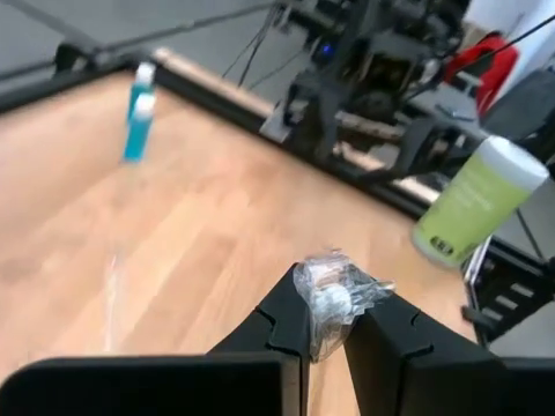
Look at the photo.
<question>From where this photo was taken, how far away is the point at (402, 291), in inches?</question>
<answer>Roughly 21.9 inches</answer>
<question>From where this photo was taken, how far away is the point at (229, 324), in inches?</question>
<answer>Roughly 15.8 inches</answer>
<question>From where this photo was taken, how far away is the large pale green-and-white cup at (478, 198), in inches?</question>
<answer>Roughly 22.6 inches</answer>
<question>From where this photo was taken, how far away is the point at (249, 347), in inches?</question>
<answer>Roughly 2.4 inches</answer>
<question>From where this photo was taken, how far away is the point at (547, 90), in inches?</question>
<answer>Roughly 77.8 inches</answer>
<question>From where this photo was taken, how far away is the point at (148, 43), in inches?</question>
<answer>Roughly 121.1 inches</answer>
